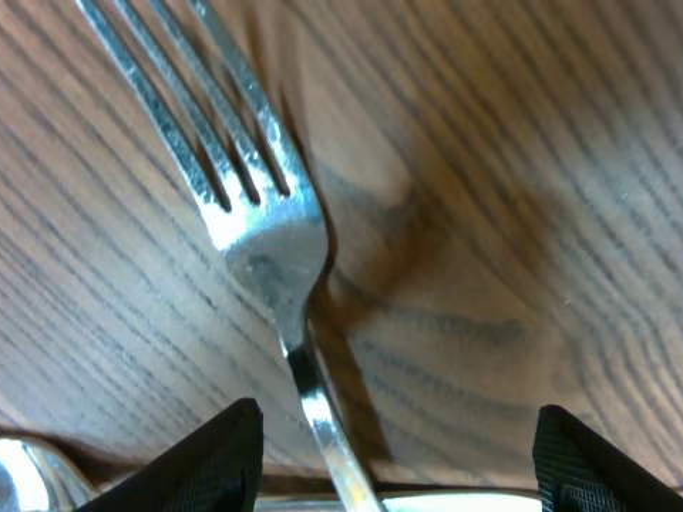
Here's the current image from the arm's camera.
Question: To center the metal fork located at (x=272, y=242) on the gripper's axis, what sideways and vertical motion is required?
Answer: Left: 27 mm, up: 31 mm

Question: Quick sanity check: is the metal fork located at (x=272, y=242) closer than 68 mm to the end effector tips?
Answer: Yes

